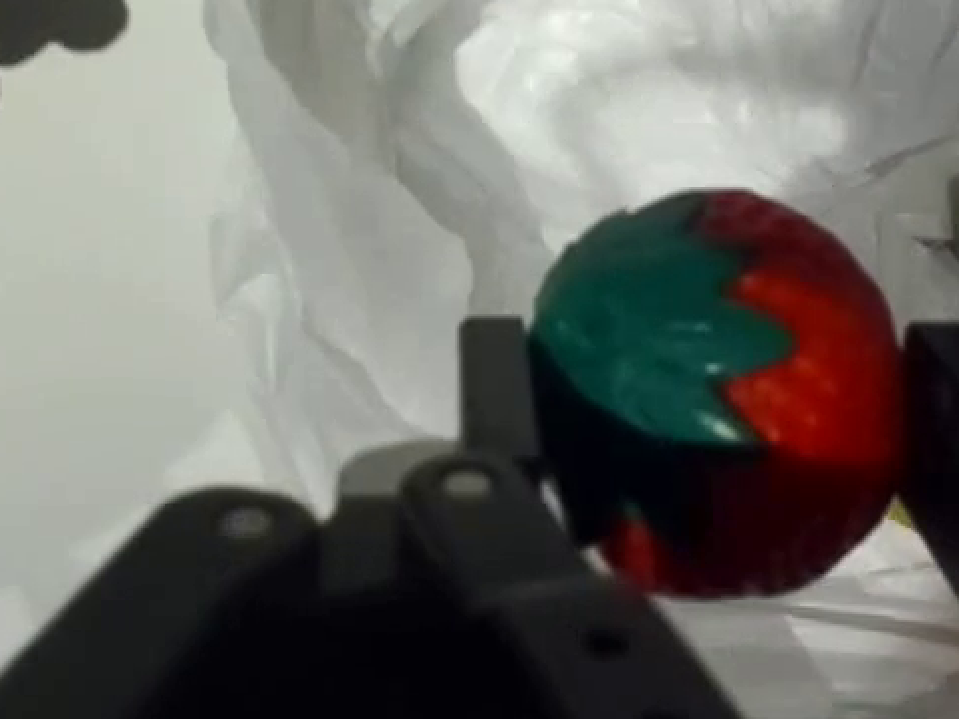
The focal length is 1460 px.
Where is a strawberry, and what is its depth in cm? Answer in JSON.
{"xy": [721, 390], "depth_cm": 14.7}
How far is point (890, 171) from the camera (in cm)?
31.6
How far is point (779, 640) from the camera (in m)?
0.342
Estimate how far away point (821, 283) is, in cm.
15.6
